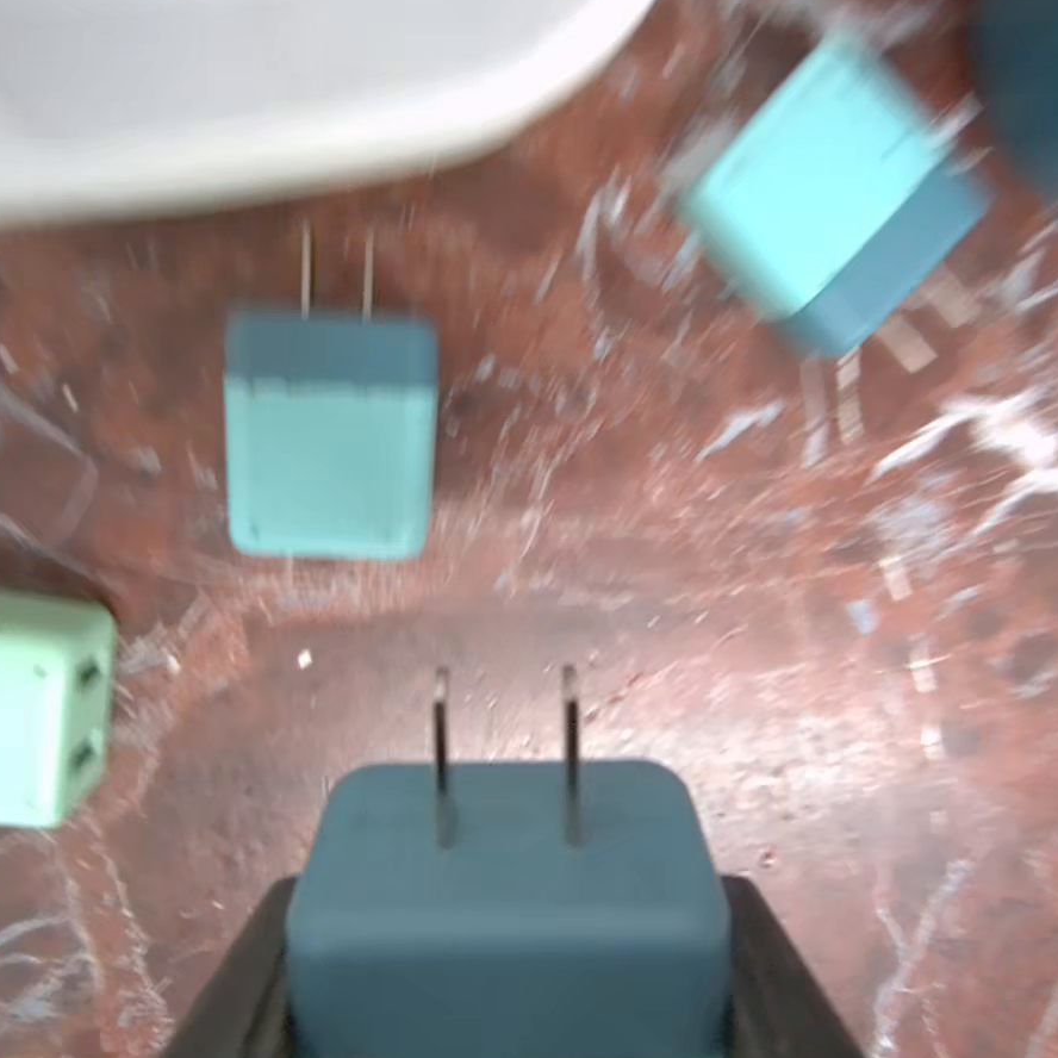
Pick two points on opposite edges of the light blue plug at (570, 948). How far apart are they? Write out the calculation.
Physical size ≈ 4.0 cm
Edges: (286, 948), (730, 948)
Size in the image = 730 - 286 = 444 px
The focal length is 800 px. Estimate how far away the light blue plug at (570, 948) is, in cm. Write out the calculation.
Depth = focal length * physical size / size in the image = 800 * 4.0 / 444 = 7.2 cm
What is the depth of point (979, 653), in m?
0.197
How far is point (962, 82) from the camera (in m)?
0.182
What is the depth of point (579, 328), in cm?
18.5
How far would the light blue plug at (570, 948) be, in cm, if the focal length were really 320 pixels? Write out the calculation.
Depth = focal length * physical size / size in the image = 320 * 4.0 / 444 = 2.9 cm
